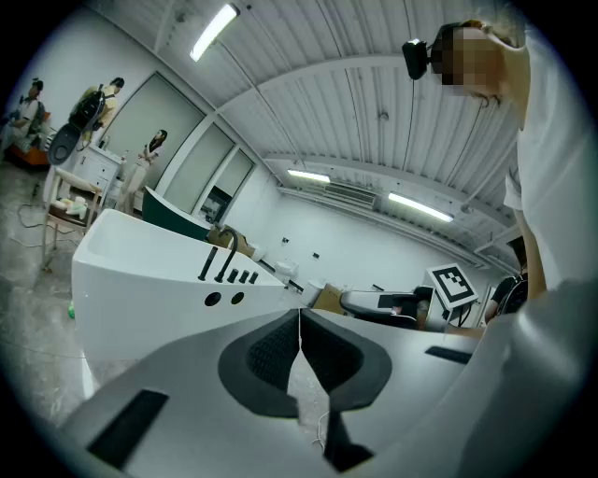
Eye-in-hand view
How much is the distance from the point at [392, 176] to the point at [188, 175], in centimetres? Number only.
419.6

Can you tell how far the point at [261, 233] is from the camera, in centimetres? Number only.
499.4

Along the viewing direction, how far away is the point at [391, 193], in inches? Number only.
84.5

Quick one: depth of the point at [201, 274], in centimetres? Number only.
64.9

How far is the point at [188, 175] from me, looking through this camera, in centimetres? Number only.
260.6

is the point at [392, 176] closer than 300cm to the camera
yep

